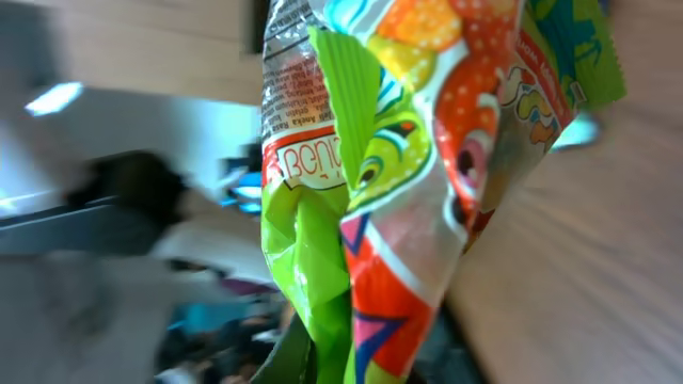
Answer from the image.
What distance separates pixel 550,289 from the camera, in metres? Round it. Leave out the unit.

0.29

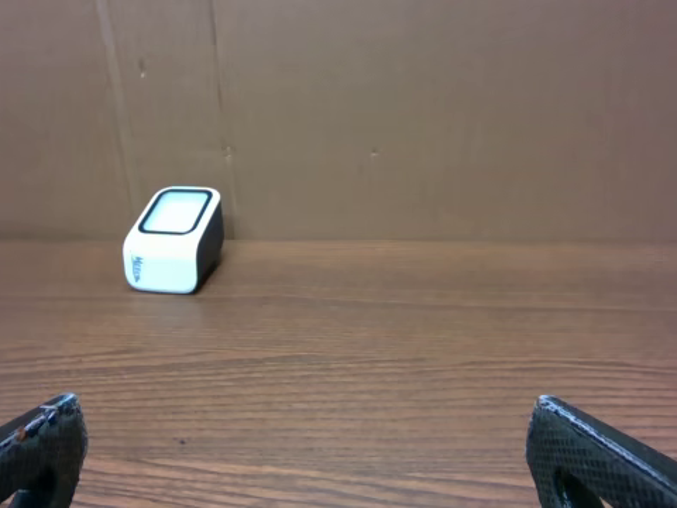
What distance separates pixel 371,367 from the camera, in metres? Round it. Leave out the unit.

0.39

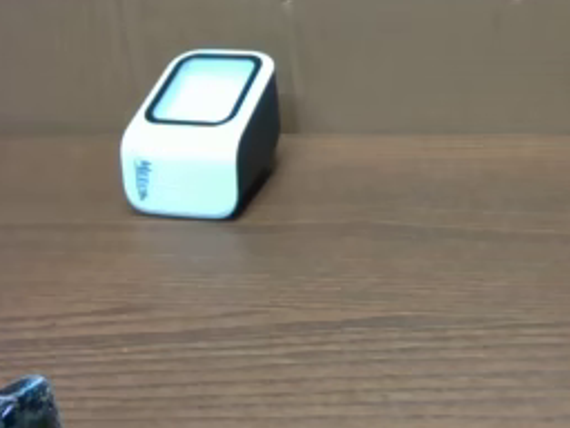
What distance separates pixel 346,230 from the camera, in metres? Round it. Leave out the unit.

0.50

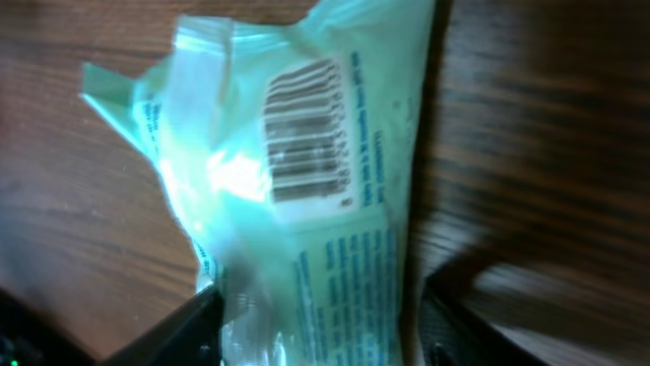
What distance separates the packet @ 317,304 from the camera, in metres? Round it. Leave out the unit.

0.08

